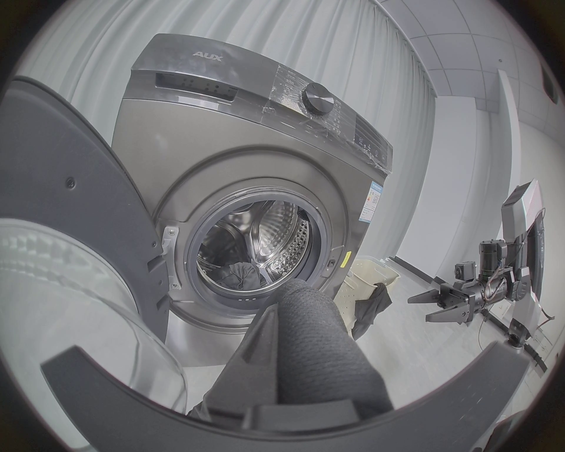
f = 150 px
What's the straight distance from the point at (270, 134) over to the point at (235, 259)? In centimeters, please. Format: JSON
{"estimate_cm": 53.9}
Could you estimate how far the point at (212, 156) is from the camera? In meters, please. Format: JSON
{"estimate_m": 0.198}
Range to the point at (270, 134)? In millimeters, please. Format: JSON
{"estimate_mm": 215}
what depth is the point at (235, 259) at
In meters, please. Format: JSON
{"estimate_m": 0.631}
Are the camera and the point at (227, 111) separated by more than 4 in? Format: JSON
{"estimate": true}
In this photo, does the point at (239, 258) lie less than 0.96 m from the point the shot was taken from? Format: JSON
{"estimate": true}
